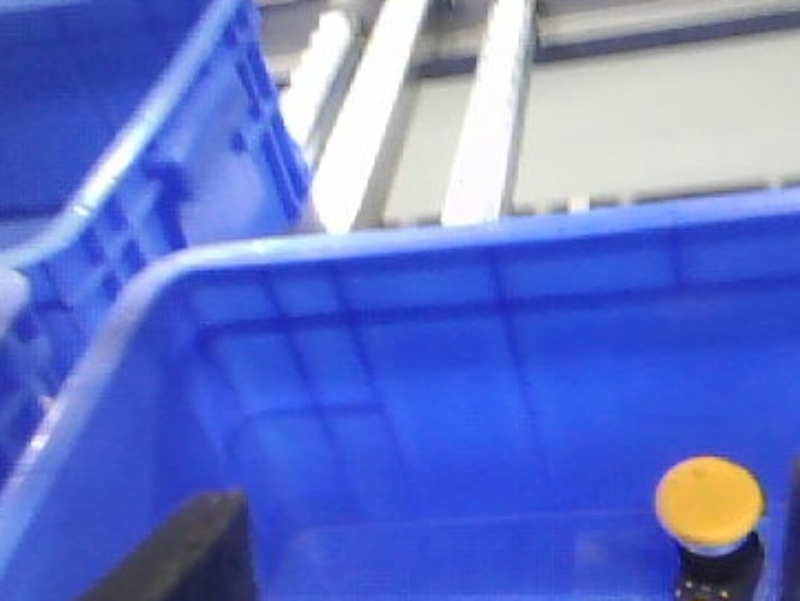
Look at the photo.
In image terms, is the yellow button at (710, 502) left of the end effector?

no

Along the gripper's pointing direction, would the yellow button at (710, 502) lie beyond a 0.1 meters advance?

yes

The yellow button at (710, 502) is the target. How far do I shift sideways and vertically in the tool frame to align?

right: 0.074 meters / down: 0.152 meters

